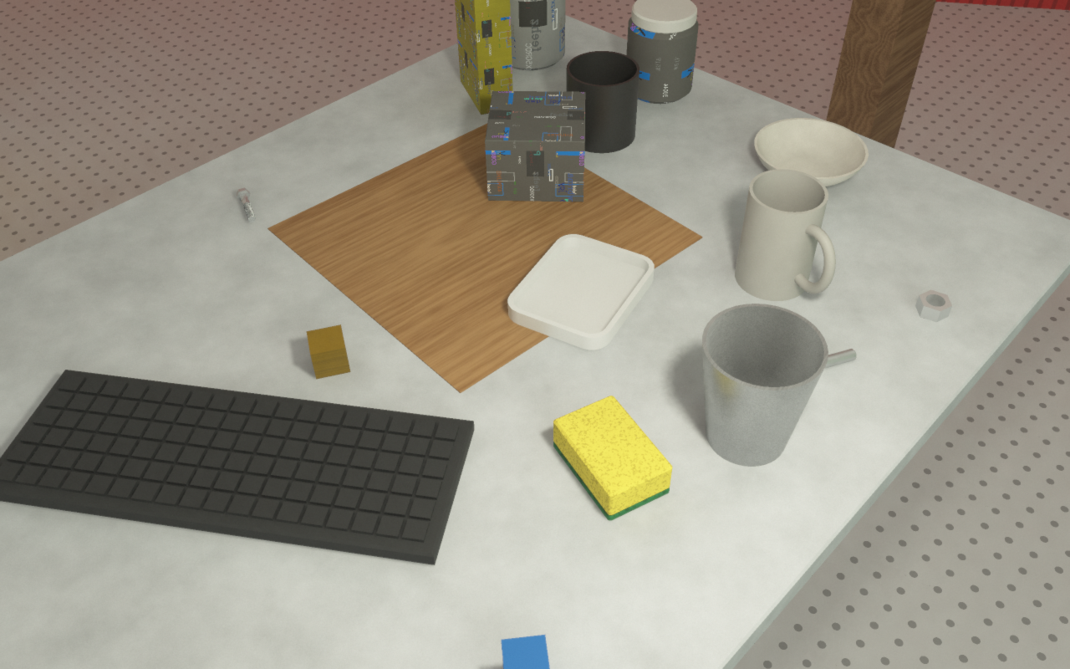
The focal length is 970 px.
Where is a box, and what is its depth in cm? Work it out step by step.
Position in the image: (536, 146)
Opposite edges: (535, 91), (535, 201)
Apparent size = 201 - 91 = 110 px
Physical size ≈ 11.9 cm
Depth = focal length · physical size / apparent size = 970 · 11.9 / 110 = 104.9 cm
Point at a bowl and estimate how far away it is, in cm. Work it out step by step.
Position in the image: (812, 149)
Opposite edges: (757, 134), (864, 164)
Apparent size = √((864 - 757)² + (164 - 134)²) = 111 px
Physical size ≈ 11.7 cm
Depth = focal length · physical size / apparent size = 970 · 11.7 / 111 = 102.2 cm
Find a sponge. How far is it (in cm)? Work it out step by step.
Position in the image: (612, 457)
Opposite edges: (578, 410), (647, 503)
Apparent size = √((647 - 578)² + (503 - 410)²) = 116 px
Physical size ≈ 8.9 cm
Depth = focal length · physical size / apparent size = 970 · 8.9 / 116 = 74.4 cm
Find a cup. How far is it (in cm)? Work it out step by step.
Position in the image: (762, 360)
Opposite edges: (713, 450), (784, 308)
Apparent size = √((784 - 713)² + (450 - 308)²) = 159 px
Physical size ≈ 12.2 cm
Depth = focal length · physical size / apparent size = 970 · 12.2 / 159 = 74.4 cm
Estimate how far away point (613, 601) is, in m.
0.671
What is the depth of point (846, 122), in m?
2.016
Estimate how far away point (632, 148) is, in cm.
108.5
